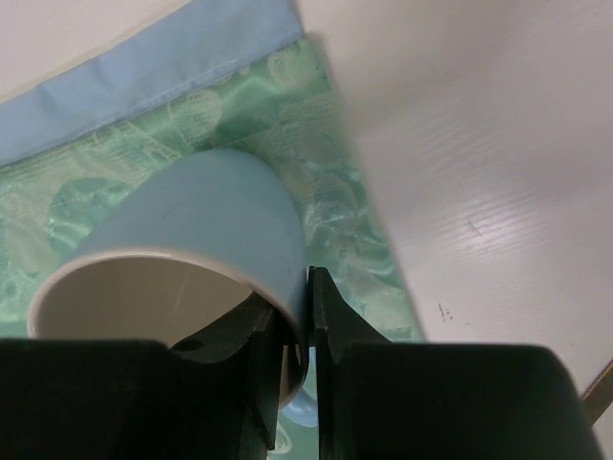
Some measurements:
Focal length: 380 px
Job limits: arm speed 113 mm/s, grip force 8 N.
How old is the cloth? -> The photo can't show how old the cloth is.
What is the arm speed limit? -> The arm speed limit is 113 mm/s.
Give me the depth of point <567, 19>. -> 158 millimeters
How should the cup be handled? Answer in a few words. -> Grip it gently by the rim.
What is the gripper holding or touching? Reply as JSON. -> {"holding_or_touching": "light blue cup"}
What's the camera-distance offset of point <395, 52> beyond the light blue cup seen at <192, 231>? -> 68 millimeters
